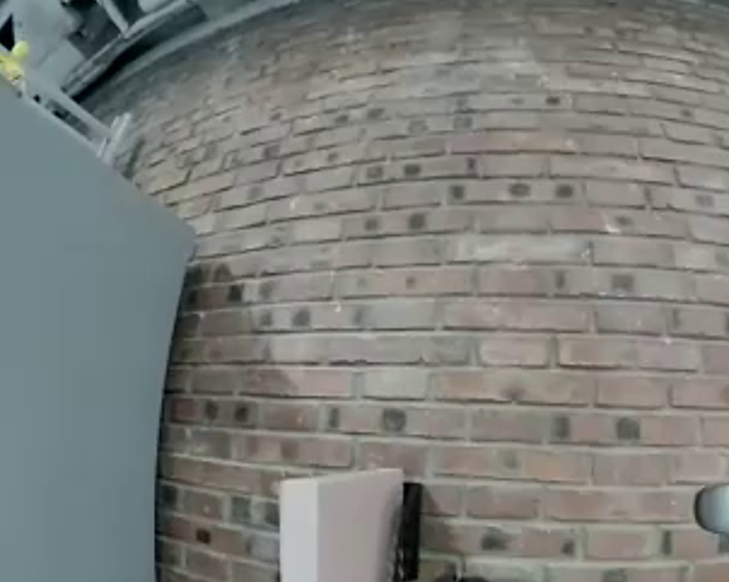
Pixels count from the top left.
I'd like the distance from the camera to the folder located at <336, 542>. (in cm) about 29.9 cm
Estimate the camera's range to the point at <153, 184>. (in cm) about 103.7 cm
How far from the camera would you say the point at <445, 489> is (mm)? about 471 mm
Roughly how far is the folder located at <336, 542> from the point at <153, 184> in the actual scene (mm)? about 1079 mm
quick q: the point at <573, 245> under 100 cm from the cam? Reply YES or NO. YES
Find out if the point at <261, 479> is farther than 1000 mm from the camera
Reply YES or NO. NO
